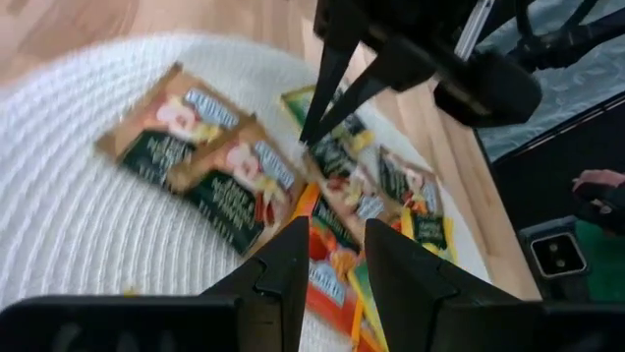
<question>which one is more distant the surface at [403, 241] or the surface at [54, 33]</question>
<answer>The surface at [54, 33]</answer>
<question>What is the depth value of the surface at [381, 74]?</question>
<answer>0.175 m</answer>
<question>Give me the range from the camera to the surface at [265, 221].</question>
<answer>0.177 m</answer>
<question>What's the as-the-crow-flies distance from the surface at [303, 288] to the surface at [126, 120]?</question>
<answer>0.131 m</answer>
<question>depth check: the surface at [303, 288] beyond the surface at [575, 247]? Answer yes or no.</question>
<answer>No</answer>
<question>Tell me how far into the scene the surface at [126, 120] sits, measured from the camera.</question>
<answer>0.159 m</answer>
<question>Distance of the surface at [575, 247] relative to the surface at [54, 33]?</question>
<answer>0.495 m</answer>
